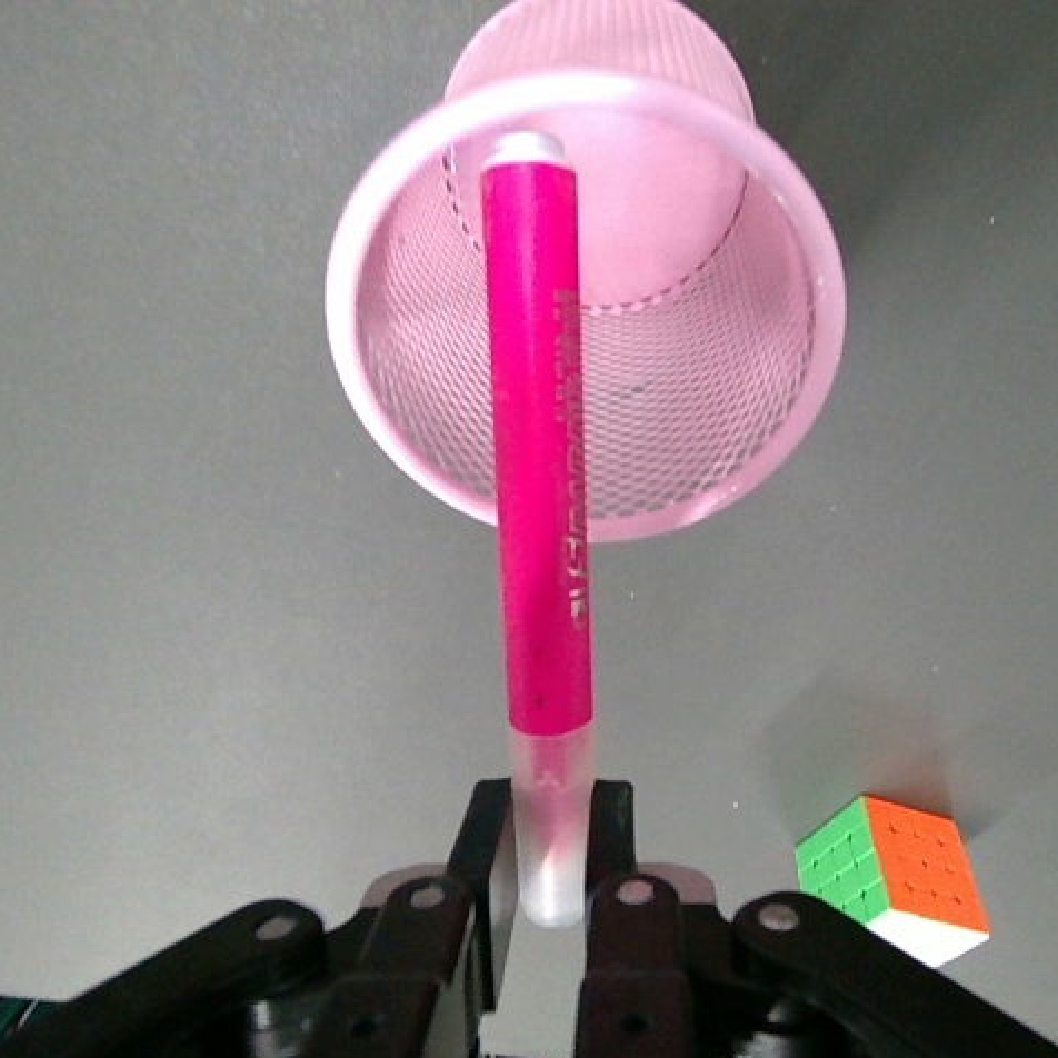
Out of the light pink cup and the pink marker, which is closer in? Answer in a sentence.
The pink marker is closer.
Figure out the length of the pink marker. Answer in a sentence.
It measures roughly 5.2in.
Please check if the pink marker's width goes beyond 1in. Return a boolean.
false
